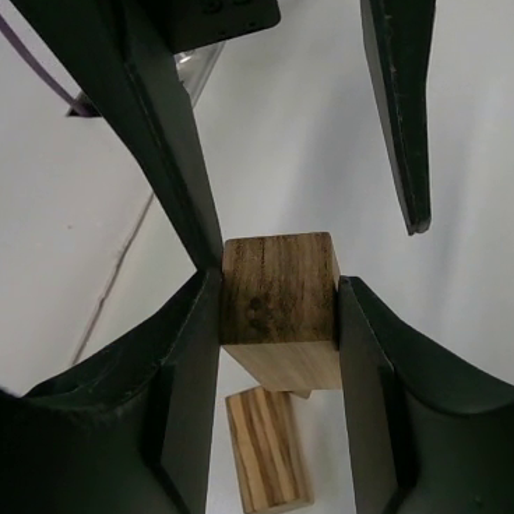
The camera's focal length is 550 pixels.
i wonder if the wood block at <271, 472> is wider than 6.8cm -> No.
Check the length of the wood block at <271, 472>. Give it in centimeters. Digits only. -> 6.0
Say the depth of the wood block at <271, 472>. Give it in centimeters. Digits only. -> 26.9
